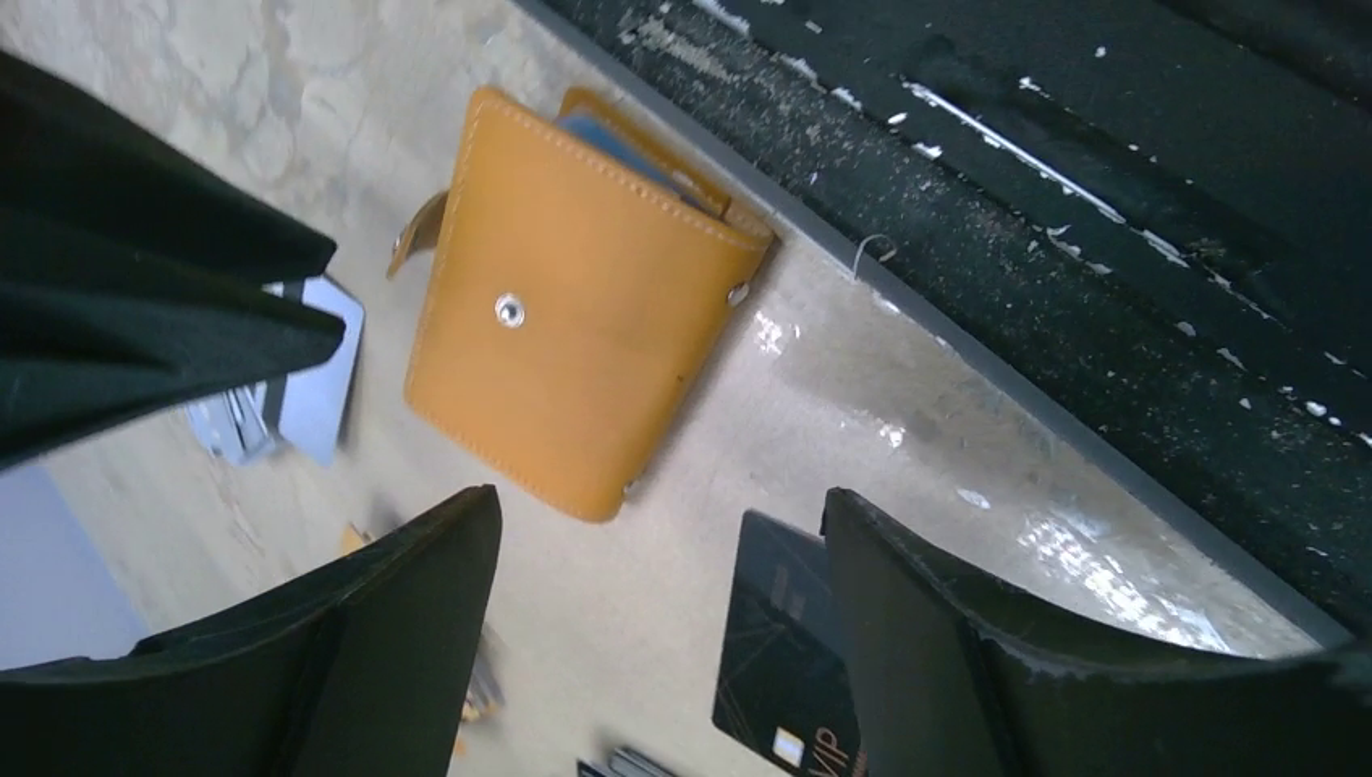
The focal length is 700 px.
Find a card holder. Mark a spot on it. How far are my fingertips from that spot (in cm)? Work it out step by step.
Where the fingertips would meet: pixel (659, 509), depth ≈ 14.8 cm
Card holder: pixel (597, 259), depth ≈ 17.2 cm
Ahead = object depth - fingertip depth = 17.2 - 14.8 = 2.4 cm
Right of the fingertips ≈ -1.7 cm
Down from the fingertips ≈ -5.8 cm
Total distance = √(ahead² + right² + down²) = √(2.4² + (-1.7)² + (-5.8)²) = 6.5 cm
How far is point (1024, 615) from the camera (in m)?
0.083
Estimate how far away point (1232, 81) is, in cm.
11.0
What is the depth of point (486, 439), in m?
0.212
